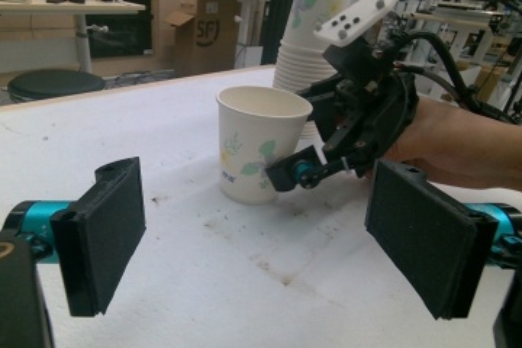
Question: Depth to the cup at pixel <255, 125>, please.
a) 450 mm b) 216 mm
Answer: b) 216 mm

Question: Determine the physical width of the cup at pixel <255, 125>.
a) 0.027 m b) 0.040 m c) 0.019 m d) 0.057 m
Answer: d) 0.057 m

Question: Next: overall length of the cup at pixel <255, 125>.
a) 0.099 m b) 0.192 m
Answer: a) 0.099 m

